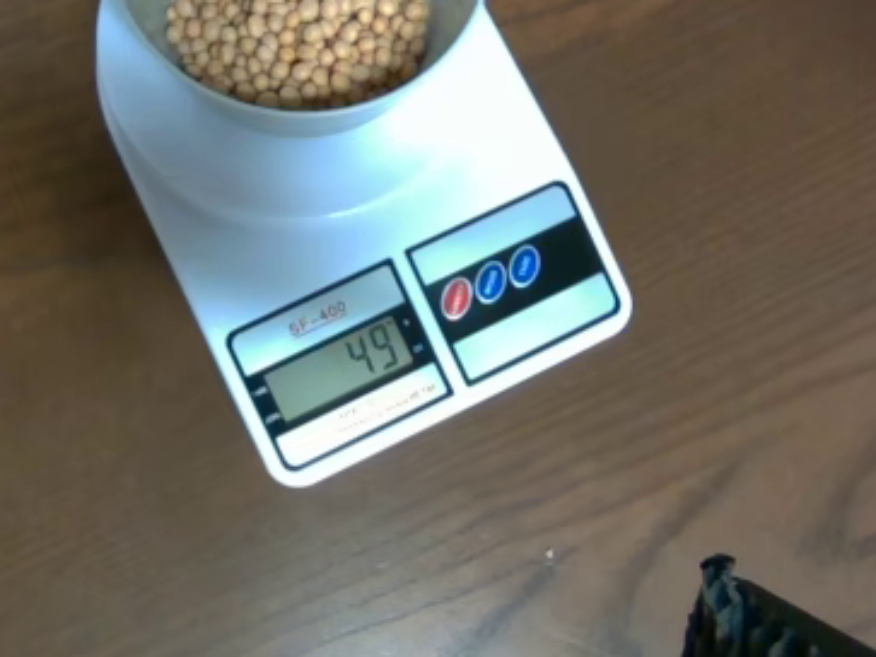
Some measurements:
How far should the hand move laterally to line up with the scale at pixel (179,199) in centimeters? 5.2 centimetres to the left
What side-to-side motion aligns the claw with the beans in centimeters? 0.8 centimetres to the left
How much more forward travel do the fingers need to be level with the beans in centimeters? Roughly 22.0 centimetres
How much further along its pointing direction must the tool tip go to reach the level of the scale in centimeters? Roughly 20.9 centimetres
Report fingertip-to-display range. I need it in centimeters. Roughly 19.3 centimetres
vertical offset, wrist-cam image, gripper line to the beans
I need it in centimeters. 5.9 centimetres up
